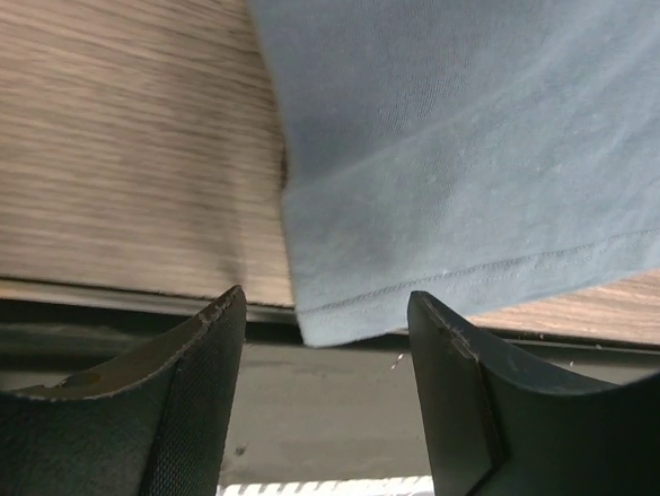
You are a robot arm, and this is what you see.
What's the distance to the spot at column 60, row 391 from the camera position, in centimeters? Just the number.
6.8

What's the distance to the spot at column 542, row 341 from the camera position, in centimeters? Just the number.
21.8

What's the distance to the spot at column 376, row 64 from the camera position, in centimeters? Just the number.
11.8

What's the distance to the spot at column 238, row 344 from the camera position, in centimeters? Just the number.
13.7

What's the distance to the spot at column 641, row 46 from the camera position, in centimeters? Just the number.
13.1

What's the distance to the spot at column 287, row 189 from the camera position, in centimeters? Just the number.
13.5

